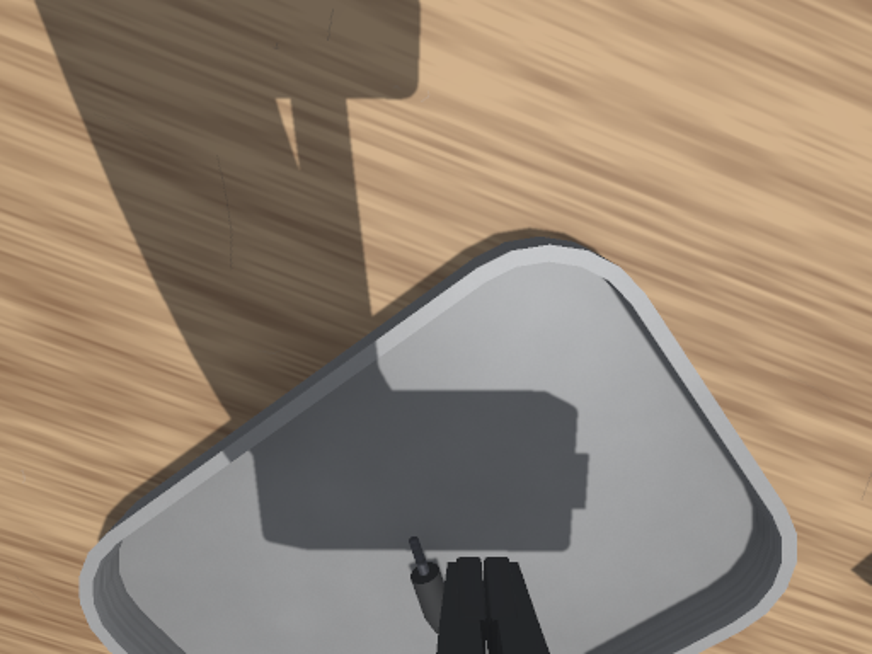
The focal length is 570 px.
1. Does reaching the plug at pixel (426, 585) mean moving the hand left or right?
Left.
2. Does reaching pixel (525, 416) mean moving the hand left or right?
Right.
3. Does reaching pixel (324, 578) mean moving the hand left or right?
Left.
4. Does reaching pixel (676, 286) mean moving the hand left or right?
Right.
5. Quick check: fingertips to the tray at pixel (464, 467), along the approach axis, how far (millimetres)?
39 millimetres.
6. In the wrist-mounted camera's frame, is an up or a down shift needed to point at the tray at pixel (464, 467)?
Up.
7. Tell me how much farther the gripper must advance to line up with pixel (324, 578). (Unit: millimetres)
38 millimetres.
